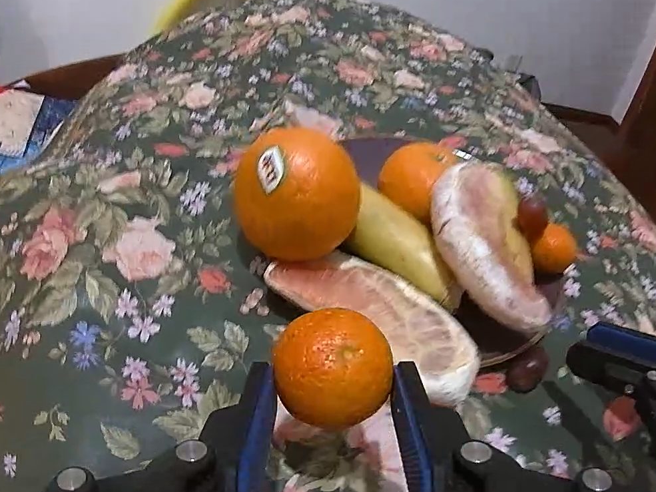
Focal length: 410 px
Turn the picture a quarter turn counterclockwise: would the peeled pomelo segment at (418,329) be above or below the big orange at (296,188)? Return JSON. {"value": "above"}
If the big orange at (296,188) were moved halfway toward the peeled pomelo segment, would it then be left of the peeled pomelo segment in the camera's view? Return JSON. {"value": "yes"}
If air were blown at the floral cloth at (88,302) from the photo's middle outward, which way would the floral cloth at (88,302) be pushed, right or left? Return JSON. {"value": "left"}
